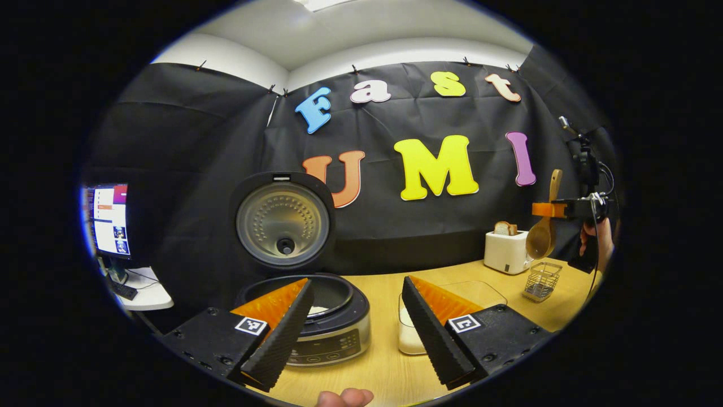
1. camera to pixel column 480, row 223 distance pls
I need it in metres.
0.621
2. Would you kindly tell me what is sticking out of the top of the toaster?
Bread is sticking out of the top of the toaster.
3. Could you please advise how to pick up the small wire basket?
Grip it gently by its rim or handle.
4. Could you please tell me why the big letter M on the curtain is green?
It's actually yellow.
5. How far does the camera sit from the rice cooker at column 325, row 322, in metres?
0.179
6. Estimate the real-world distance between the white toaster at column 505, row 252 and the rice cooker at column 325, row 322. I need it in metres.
0.618
